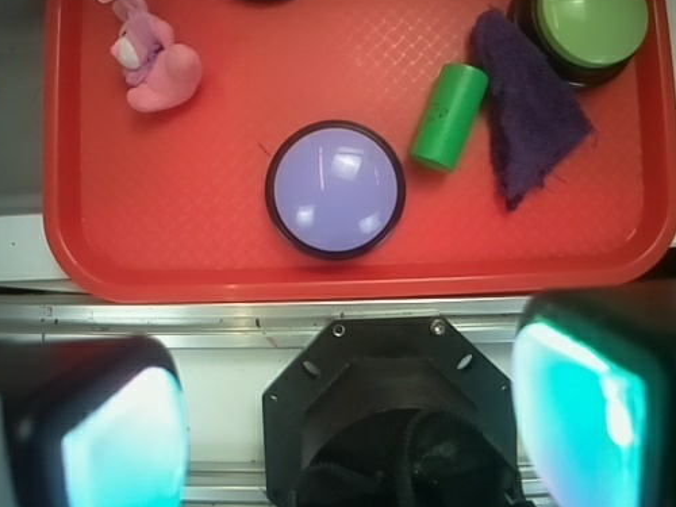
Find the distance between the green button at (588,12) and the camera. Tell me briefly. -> Roughly 25.9 cm from the viewpoint.
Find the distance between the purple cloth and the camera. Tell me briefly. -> Roughly 26.7 cm from the viewpoint.
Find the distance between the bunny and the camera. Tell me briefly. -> Roughly 26.1 cm from the viewpoint.
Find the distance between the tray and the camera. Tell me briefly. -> Roughly 28.0 cm from the viewpoint.
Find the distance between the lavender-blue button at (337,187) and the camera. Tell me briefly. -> Roughly 25.2 cm from the viewpoint.
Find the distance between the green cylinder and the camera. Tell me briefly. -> Roughly 26.3 cm from the viewpoint.
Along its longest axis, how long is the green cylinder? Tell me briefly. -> Probably 6.3 cm.
